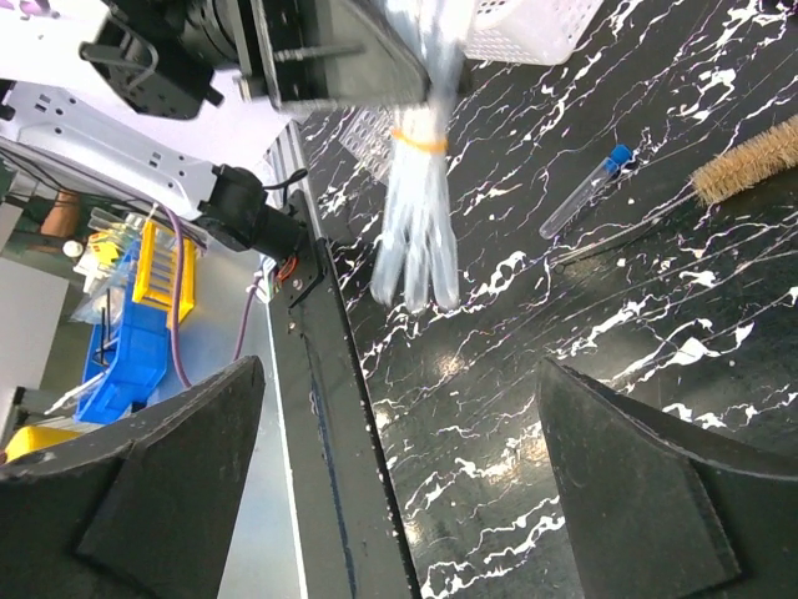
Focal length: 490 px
To line up with the tan bristle brush at x=768, y=152, the gripper must shift right.
